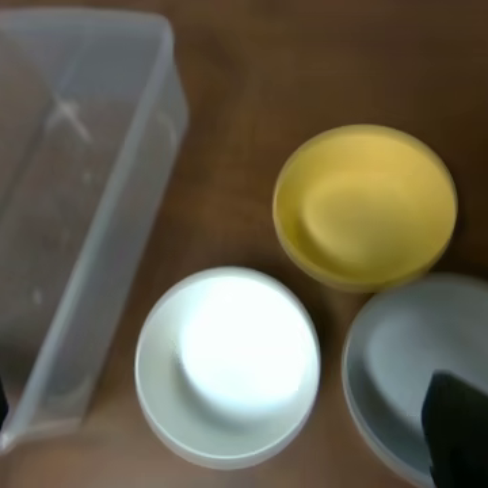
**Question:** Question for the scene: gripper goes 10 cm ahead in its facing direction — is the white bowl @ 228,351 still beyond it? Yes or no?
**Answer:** yes

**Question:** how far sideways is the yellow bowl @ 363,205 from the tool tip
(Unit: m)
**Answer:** right: 0.120 m

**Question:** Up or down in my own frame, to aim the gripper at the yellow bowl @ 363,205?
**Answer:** down

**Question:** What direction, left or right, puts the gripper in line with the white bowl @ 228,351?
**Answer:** right

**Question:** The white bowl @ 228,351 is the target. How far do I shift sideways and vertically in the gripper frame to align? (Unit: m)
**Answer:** right: 0.014 m; down: 0.139 m

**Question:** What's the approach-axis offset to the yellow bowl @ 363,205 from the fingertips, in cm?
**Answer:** 25.3 cm

